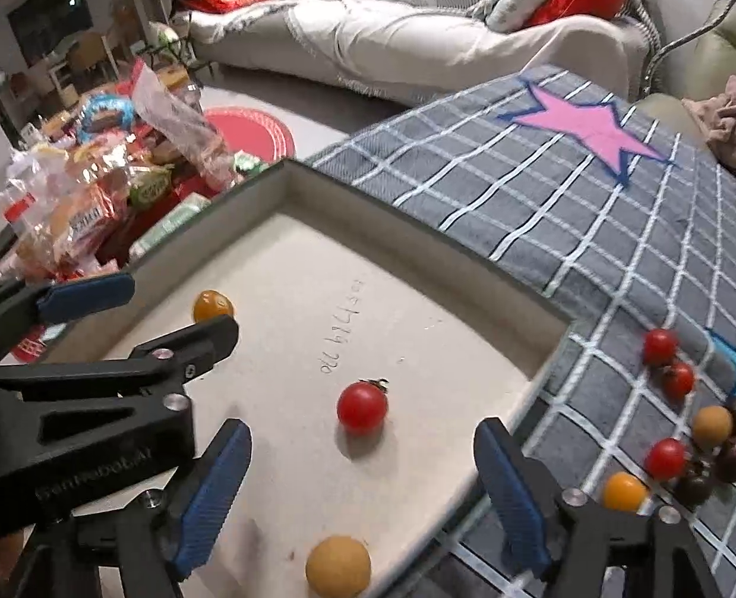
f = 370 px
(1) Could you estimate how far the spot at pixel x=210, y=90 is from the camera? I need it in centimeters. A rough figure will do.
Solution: About 197 centimeters.
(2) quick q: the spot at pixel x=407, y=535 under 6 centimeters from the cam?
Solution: No
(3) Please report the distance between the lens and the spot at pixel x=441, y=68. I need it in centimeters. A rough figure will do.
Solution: The camera is 91 centimeters from the spot at pixel x=441, y=68.
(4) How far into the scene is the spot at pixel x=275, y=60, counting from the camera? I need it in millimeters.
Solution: Its depth is about 1472 millimeters.
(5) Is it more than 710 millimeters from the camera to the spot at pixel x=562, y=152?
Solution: No
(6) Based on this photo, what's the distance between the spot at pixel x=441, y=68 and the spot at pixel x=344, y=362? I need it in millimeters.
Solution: Looks like 1050 millimeters.
